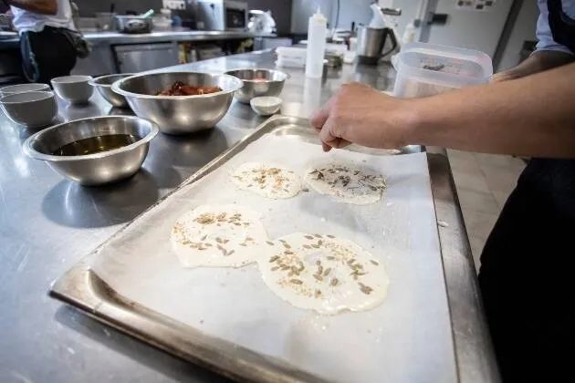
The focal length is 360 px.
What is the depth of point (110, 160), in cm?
46.1
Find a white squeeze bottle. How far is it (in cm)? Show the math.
Pixel: (316, 45)
Edges: (313, 77), (318, 7)
Span in the image = √((318 − 313)² + (77 − 7)²) = 70 px
Physical span ≈ 20.6 cm
Depth = focal length × physical span / span in the image = 360 × 20.6 / 70 = 105.9 cm
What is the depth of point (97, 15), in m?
1.883
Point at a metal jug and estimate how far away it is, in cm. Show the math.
Pixel: (373, 44)
Edges: (358, 56), (392, 29)
Span in the image = √((392 − 358)² + (56 − 29)²) = 43 px
Physical span ≈ 16.7 cm
Depth = focal length × physical span / span in the image = 360 × 16.7 / 43 = 139.8 cm
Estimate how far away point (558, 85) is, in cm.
36.8
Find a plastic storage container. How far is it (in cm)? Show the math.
Pixel: (438, 69)
Edges: (397, 73), (492, 65)
Span in the image = √((492 − 397)² + (73 − 65)²) = 95 px
Physical span ≈ 16.9 cm
Depth = focal length × physical span / span in the image = 360 × 16.9 / 95 = 64.0 cm
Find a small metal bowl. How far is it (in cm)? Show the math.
Pixel: (95, 160)
Edges: (26, 152), (149, 145)
Span in the image = √((149 − 26)² + (152 − 145)²) = 123 px
Physical span ≈ 16.2 cm
Depth = focal length × physical span / span in the image = 360 × 16.2 / 123 = 47.4 cm
